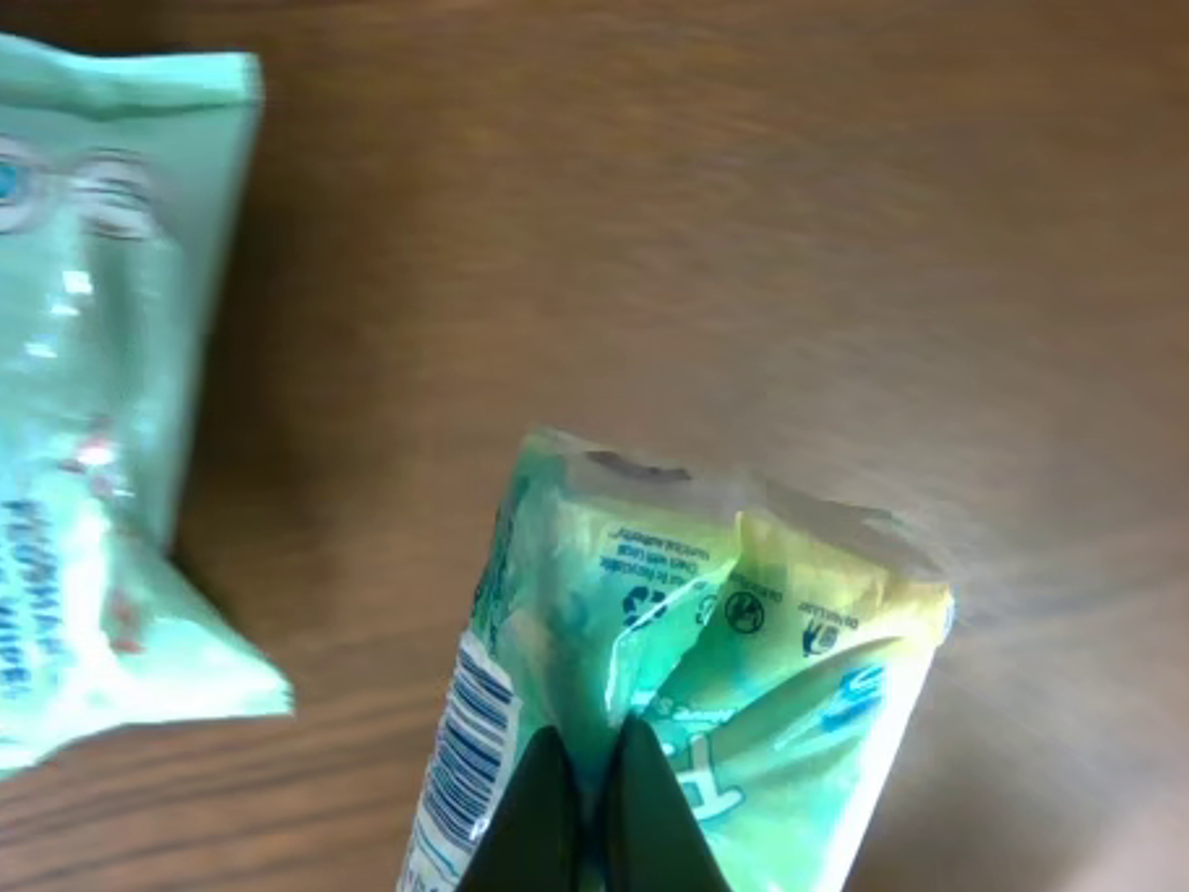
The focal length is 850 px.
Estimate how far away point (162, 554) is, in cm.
14.6
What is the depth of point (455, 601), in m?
0.18
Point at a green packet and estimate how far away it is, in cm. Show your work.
Position in the image: (718, 603)
Edges: (458, 673), (879, 785)
Size in pixels = √((879 − 458)² + (785 − 673)²) = 436 px
Actual size ≈ 5.3 cm
Depth = focal length × actual size ÷ size in pixels = 850 × 5.3 ÷ 436 = 10.3 cm
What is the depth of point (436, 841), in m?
0.10
